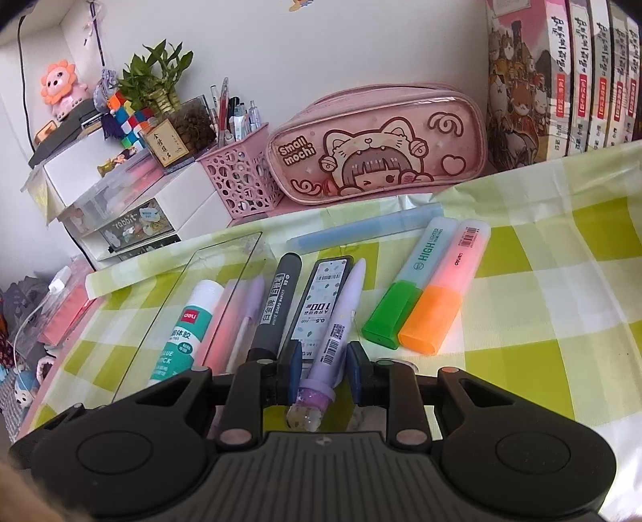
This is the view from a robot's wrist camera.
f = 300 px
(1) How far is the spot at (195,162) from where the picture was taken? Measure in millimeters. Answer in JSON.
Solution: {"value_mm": 330}
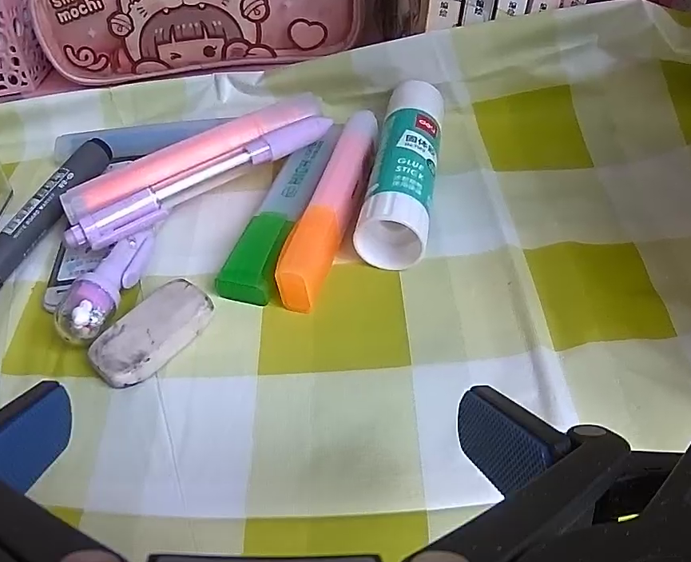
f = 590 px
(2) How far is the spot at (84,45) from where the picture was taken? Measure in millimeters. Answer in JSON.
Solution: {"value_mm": 355}
